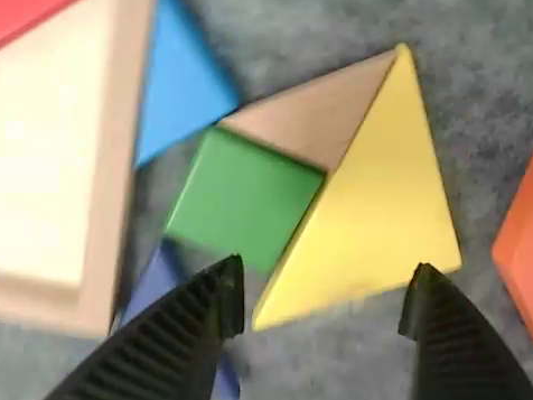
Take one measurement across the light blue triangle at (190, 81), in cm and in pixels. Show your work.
Physical span ≈ 2.3 cm
Opposite edges: (146, 76), (236, 88)
Apparent span = sqrt((236 - 146)^2 + (88 - 76)^2) = 91 px
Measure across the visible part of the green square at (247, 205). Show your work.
Physical span ≈ 3.4 cm
Opposite edges: (187, 180), (297, 226)
Apparent span = sqrt((297 - 187)^2 + (226 - 180)^2) = 119 px
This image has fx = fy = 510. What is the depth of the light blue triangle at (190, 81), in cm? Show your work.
Depth = focal length * physical span / apparent span = 510 * 2.3 / 91 = 12.9 cm
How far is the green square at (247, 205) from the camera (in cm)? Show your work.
Depth = focal length * physical span / apparent span = 510 * 3.4 / 119 = 14.6 cm
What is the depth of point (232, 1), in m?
0.129
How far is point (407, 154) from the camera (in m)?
0.139
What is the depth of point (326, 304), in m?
0.159
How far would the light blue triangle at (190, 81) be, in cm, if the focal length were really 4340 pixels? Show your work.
Depth = focal length * physical span / apparent span = 4340 * 2.3 / 91 = 109.7 cm
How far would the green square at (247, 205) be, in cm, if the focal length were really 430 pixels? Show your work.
Depth = focal length * physical span / apparent span = 430 * 3.4 / 119 = 12.3 cm
